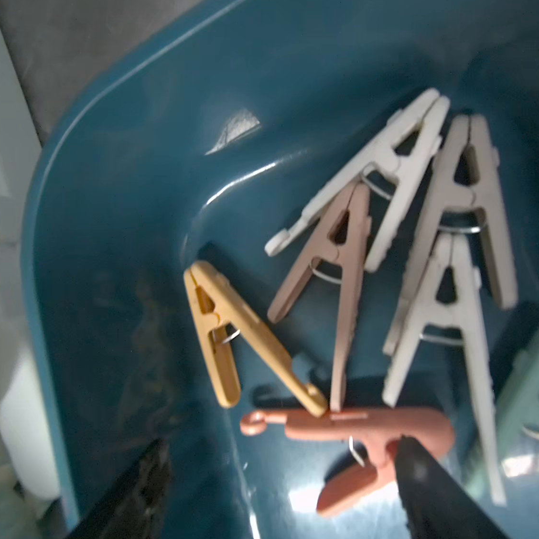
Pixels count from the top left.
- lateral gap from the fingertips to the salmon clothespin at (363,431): Right: 3.2 cm
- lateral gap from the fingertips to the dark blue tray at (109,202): Left: 6.1 cm
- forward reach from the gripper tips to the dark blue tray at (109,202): 5.1 cm
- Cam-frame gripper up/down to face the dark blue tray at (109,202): Up
